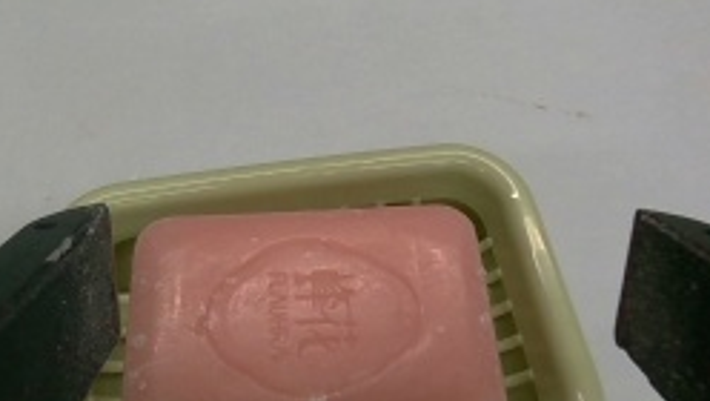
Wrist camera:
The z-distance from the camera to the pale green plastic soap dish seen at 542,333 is 15 cm.
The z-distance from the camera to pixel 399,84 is 21 cm.
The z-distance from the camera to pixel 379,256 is 13 cm.
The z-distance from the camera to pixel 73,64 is 21 cm.
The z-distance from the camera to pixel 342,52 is 22 cm.
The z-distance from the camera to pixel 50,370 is 7 cm.
